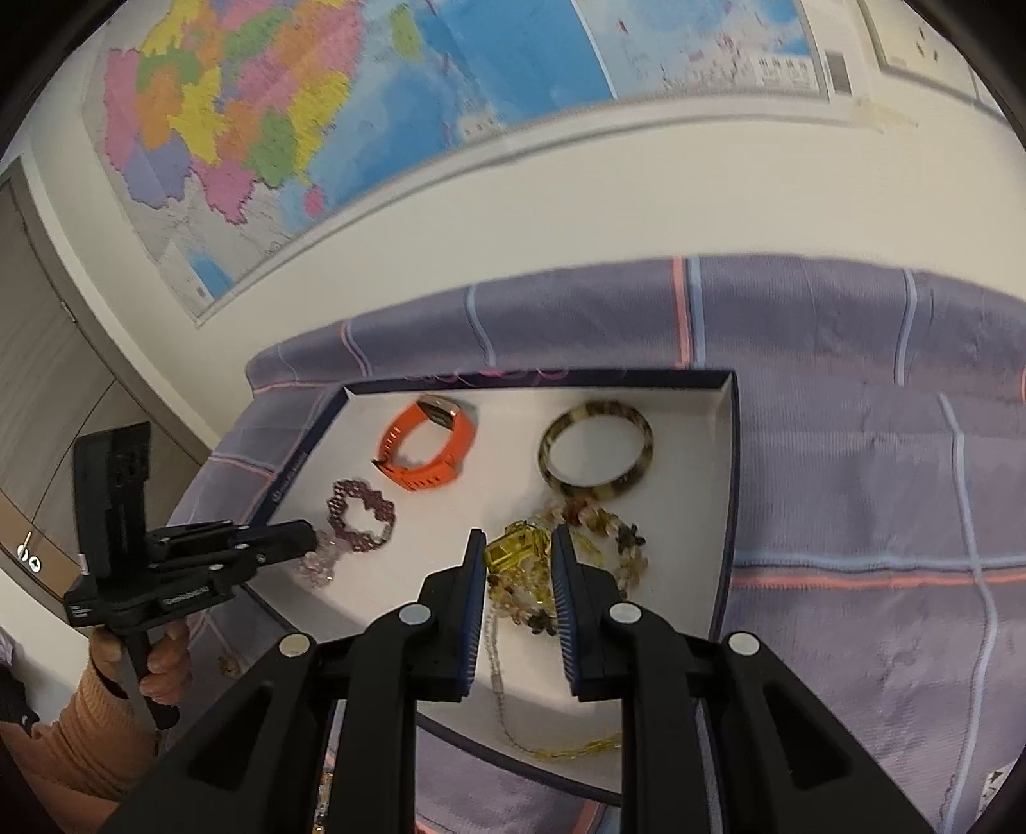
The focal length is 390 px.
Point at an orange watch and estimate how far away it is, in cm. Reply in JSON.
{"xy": [440, 470], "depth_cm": 22.3}
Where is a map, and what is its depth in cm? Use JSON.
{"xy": [251, 154], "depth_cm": 24.2}
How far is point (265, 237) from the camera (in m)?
0.335
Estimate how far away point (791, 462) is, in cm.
15.4
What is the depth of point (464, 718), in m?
0.139
